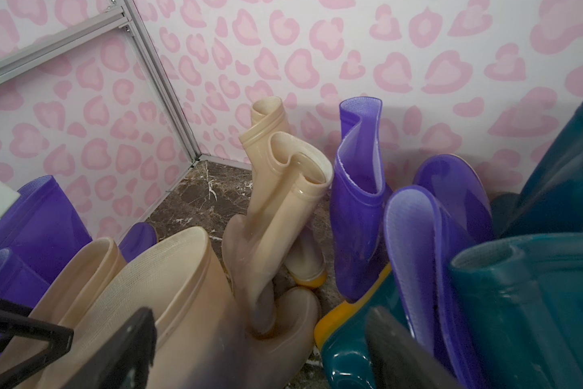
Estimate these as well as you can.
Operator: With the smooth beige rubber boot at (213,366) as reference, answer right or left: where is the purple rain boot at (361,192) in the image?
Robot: right
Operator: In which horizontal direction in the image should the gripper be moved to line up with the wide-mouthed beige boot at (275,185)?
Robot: right
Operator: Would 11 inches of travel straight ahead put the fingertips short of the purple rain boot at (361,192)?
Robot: no
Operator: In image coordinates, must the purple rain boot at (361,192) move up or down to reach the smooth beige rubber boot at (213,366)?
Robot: down
